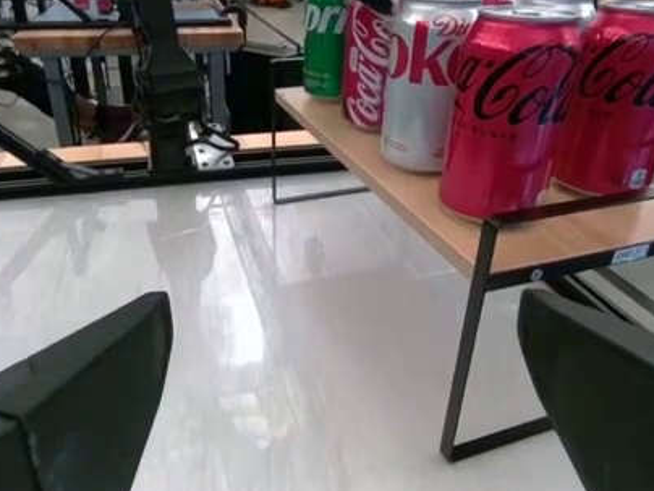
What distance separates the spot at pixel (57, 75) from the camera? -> Around 198.7 centimetres.
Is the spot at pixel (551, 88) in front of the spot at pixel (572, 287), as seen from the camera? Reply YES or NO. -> YES.
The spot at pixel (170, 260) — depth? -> Around 56.3 centimetres.
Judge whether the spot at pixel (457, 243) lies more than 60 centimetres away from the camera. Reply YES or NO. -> NO.
